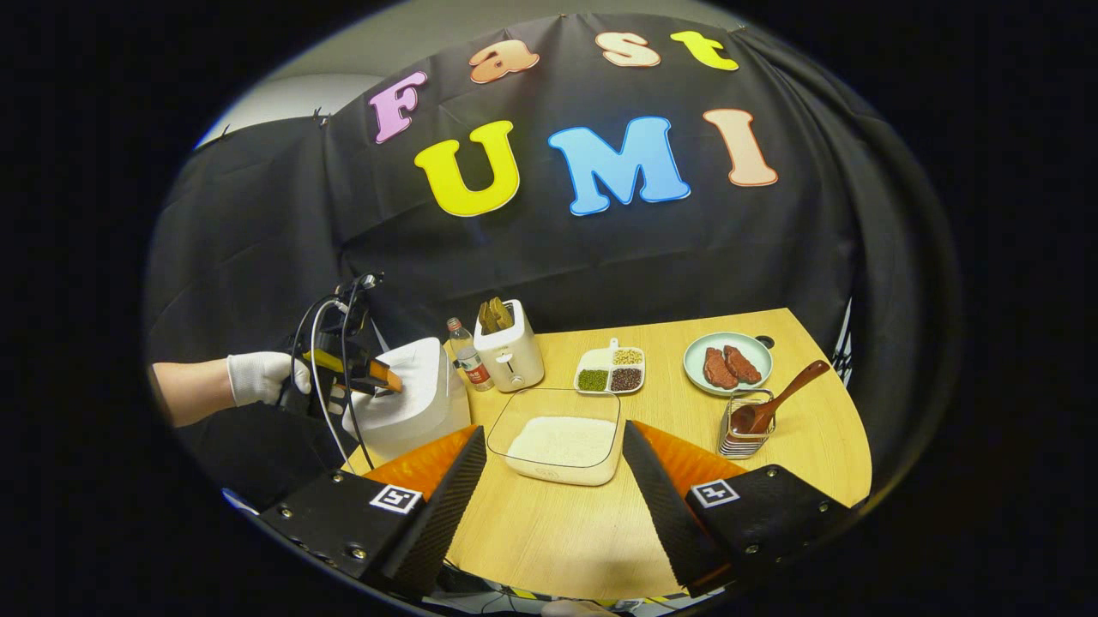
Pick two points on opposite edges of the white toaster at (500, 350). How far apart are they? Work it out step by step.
Real size ≈ 12.9 cm
Edges: (481, 359), (534, 336)
Size in the image = √((534 − 481)² + (359 − 336)²) = 58 px
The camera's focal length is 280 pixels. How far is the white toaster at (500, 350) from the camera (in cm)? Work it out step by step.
Distance = focal length × real size / size in the image = 280 × 12.9 / 58 = 62.3 cm
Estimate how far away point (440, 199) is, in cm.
74.2
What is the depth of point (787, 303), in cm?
69.5
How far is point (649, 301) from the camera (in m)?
0.815
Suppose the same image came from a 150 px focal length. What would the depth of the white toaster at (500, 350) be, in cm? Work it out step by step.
Distance = focal length × real size / size in the image = 150 × 12.9 / 58 = 33.4 cm
